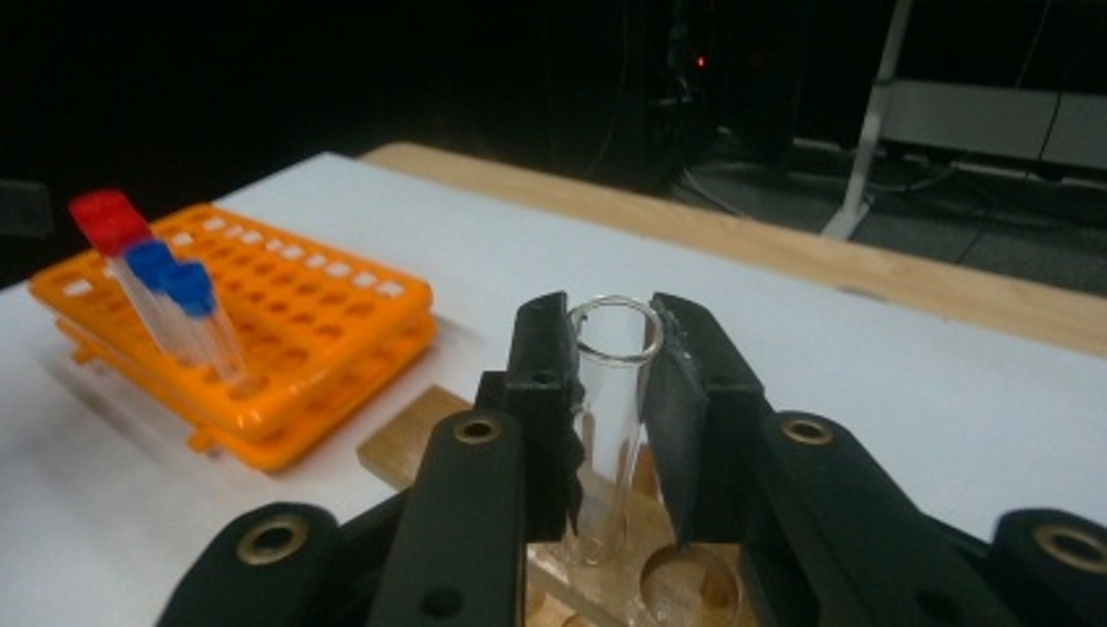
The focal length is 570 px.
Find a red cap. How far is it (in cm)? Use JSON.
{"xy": [113, 225], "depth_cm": 22.8}
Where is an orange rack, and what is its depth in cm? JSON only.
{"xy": [327, 312], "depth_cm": 30.4}
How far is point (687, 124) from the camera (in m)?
1.94
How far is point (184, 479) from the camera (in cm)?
28.1
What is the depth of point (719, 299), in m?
0.36
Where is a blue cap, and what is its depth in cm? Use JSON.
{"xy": [186, 280], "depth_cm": 21.4}
